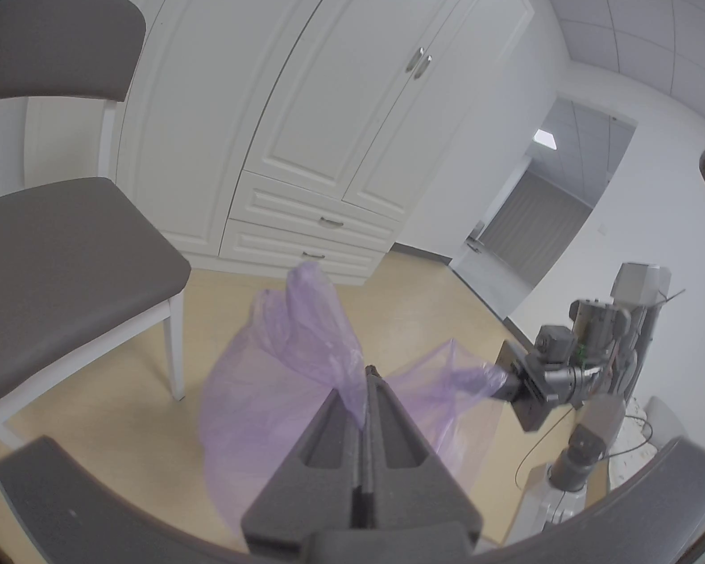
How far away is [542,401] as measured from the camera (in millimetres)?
166

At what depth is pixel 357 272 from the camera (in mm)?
1241

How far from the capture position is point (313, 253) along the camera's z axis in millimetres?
1024

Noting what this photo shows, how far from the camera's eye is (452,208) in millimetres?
2025

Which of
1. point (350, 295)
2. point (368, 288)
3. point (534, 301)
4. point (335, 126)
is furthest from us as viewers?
point (534, 301)

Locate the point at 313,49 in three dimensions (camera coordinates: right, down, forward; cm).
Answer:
(-12.0, -66.6, 46.9)

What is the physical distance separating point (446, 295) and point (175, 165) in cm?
197.1

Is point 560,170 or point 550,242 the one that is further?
point 550,242

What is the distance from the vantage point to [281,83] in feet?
1.686

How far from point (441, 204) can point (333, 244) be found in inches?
53.55

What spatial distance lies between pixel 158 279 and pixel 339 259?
89.9cm

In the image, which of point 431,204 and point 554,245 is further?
point 554,245

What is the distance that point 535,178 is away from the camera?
4881mm

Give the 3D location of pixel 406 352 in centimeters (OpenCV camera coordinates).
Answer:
(25.5, 34.1, 107.5)

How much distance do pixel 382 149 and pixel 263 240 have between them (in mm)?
588

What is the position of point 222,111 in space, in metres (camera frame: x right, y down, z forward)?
(-0.379, -0.479, 0.505)

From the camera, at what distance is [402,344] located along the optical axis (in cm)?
111.6

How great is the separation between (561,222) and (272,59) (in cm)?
688.5

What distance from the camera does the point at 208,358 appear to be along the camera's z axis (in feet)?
2.028

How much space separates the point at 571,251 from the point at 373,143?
2.025 metres

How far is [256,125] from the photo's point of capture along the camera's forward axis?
575mm

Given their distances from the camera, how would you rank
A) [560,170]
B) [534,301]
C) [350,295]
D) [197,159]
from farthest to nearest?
[560,170] > [534,301] > [350,295] > [197,159]

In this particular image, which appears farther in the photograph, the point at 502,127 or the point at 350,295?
the point at 502,127
